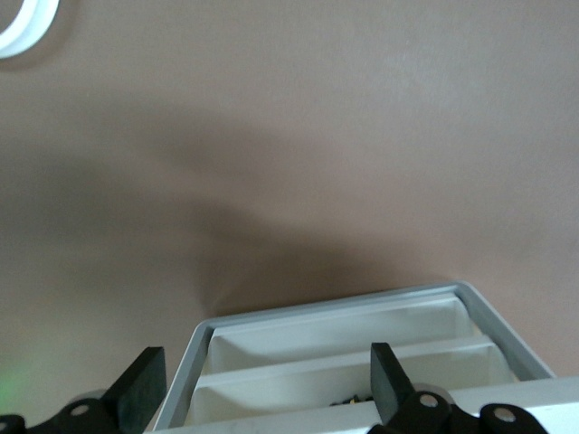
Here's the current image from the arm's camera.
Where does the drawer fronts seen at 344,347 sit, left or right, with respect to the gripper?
Right
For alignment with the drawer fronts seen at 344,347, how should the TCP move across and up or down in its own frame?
Right 2.5 in, then down 3.3 in
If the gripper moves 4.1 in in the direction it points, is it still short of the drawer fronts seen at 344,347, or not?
Yes
